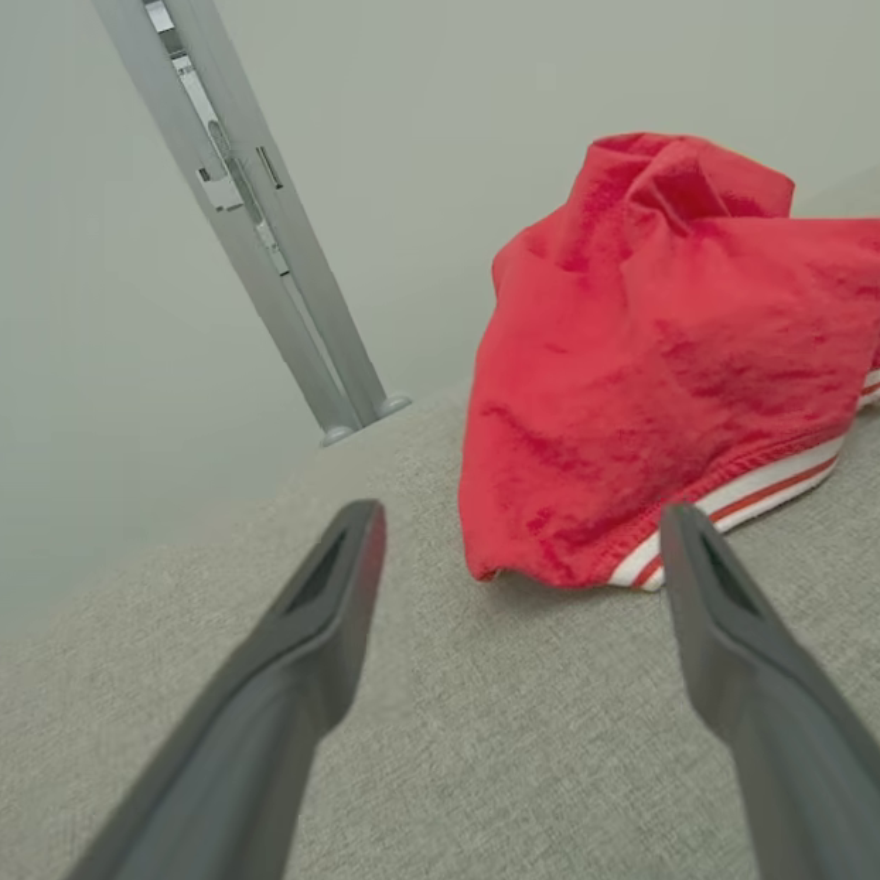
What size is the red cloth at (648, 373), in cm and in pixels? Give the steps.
Real span ≈ 17.7 cm
Edges: (467, 563), (795, 219)
Span in the image = √((795 − 467)² + (563 − 219)²) = 475 px
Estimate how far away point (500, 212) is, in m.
0.714
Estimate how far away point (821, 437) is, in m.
0.235
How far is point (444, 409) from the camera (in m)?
0.403
